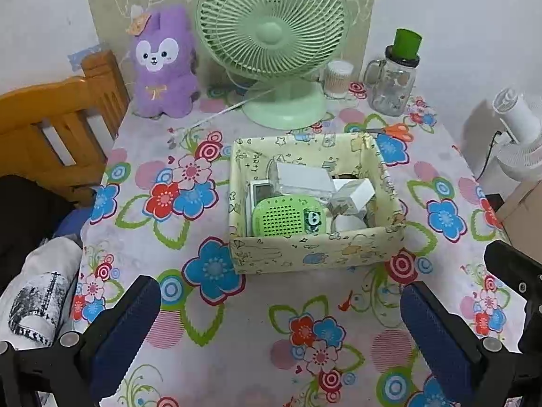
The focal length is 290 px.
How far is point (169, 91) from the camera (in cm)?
49.9
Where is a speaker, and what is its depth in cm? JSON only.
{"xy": [283, 216], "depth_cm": 35.6}
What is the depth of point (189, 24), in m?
0.470
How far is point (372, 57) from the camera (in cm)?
60.2
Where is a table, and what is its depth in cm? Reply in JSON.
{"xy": [229, 366], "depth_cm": 29.3}
